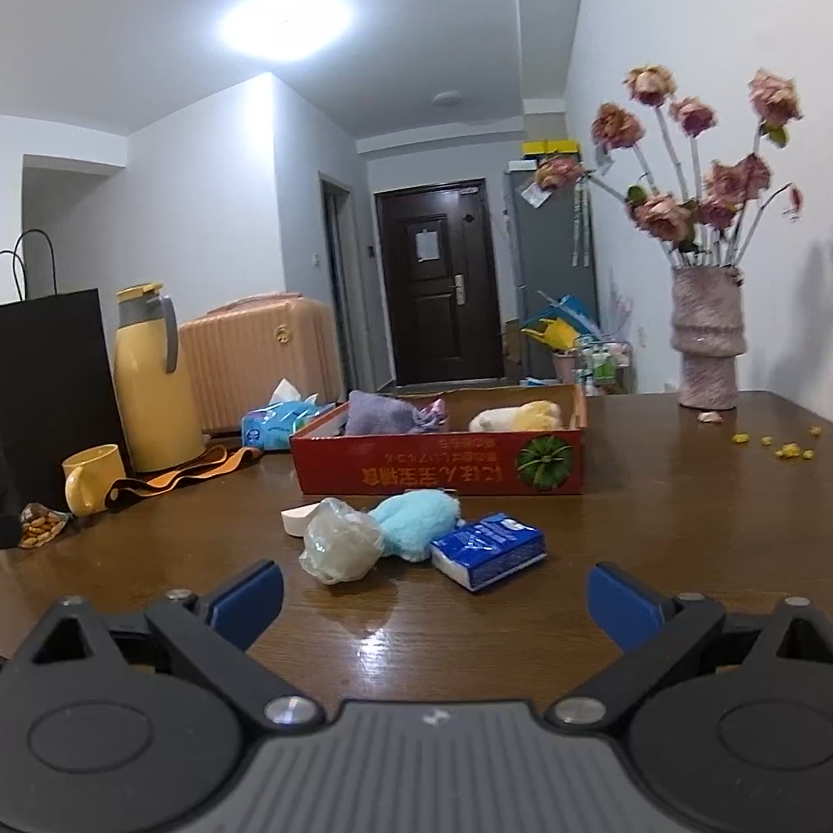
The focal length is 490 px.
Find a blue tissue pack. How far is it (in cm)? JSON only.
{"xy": [489, 550], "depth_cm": 35.8}
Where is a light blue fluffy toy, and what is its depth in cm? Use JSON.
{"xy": [419, 523], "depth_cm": 40.0}
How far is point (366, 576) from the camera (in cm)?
38.5
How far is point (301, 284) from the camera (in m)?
3.164
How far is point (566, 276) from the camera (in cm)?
309.4
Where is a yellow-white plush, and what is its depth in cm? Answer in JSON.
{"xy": [519, 415], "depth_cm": 61.3}
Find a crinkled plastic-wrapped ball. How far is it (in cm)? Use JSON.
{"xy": [340, 549], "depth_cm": 36.3}
